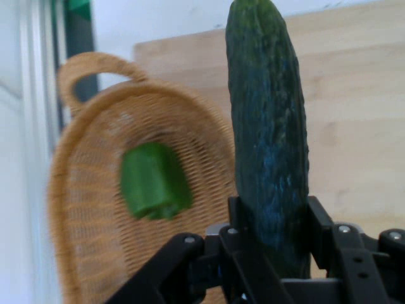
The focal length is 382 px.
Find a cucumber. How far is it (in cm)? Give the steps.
Position in the image: (269, 127)
Opposite edges: (234, 142), (306, 136)
Apparent span = √((306 - 234)² + (142 - 136)²) = 72 px
Real span ≈ 3.0 cm
Distance = focal length × real span / apparent span = 382 × 3.0 / 72 = 15.9 cm
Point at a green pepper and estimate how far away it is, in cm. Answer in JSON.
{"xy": [153, 180], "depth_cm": 39.5}
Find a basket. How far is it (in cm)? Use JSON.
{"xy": [83, 208], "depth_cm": 48.8}
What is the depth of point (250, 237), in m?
0.131
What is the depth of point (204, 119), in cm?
41.0
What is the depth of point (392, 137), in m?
0.356
